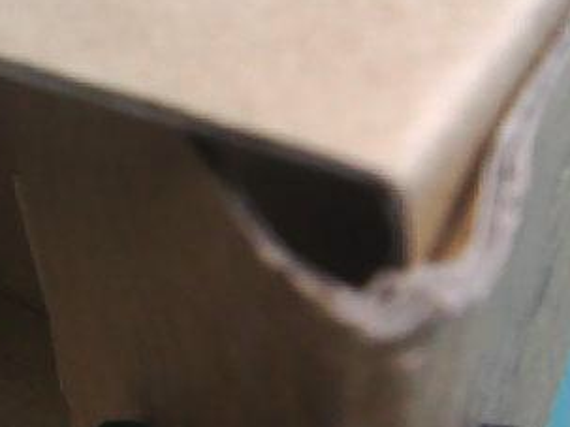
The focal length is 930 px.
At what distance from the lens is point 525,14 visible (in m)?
0.077

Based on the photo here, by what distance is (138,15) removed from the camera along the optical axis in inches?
3.14

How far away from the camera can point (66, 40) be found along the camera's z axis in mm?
78

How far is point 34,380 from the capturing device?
0.840 ft

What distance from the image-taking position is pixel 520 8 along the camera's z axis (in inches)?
3.04

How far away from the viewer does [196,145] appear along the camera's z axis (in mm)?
75

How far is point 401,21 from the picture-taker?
7.7cm

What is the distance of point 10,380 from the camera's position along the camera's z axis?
25.7 centimetres

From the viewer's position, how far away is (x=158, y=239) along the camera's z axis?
0.088 m
